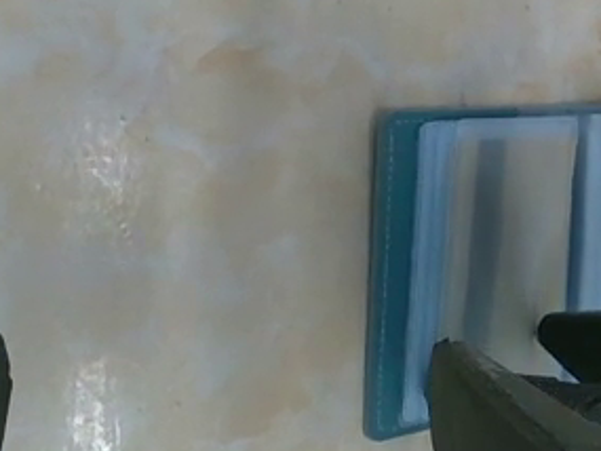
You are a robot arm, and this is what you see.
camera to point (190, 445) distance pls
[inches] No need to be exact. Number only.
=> 10
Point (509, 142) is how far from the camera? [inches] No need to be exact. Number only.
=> 12
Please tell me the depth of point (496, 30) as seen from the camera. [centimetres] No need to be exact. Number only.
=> 30
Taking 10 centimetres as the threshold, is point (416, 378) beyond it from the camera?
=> Yes
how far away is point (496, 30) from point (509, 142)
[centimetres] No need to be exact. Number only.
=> 4
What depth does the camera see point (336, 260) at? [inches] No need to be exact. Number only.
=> 11
